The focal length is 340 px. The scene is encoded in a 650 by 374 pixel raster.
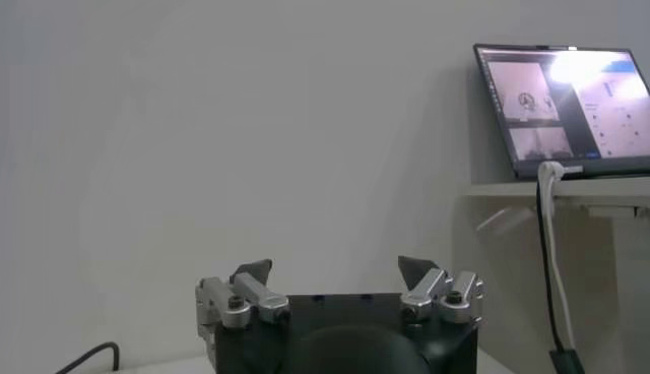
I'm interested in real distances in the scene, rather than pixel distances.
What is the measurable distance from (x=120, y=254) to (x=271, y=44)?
0.387m

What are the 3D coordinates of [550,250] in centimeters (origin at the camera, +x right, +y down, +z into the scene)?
(26.3, 7.0, 39.6)

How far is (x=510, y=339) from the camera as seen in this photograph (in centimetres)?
61.4

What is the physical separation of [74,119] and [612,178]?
2.198ft

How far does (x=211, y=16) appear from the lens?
507 mm

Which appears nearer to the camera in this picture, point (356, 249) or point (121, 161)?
point (121, 161)

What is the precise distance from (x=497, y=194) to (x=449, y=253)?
14.5 cm

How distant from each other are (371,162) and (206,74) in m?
0.291

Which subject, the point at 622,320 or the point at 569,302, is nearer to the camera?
the point at 622,320

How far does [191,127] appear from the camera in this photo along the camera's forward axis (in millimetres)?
499

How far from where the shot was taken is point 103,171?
0.471m

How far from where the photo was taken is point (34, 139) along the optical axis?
0.451 meters

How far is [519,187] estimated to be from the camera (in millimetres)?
472

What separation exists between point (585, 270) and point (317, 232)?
1.719ft

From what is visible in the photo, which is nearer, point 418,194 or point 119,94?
point 119,94

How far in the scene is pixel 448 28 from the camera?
611 millimetres

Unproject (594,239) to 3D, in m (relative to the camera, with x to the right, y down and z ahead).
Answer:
(0.505, 0.092, 0.634)

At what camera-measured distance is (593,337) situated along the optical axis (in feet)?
2.097

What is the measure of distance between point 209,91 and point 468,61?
461 mm

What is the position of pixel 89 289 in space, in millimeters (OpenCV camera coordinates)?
(-337, 138, 470)

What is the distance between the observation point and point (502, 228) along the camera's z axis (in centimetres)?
55.4
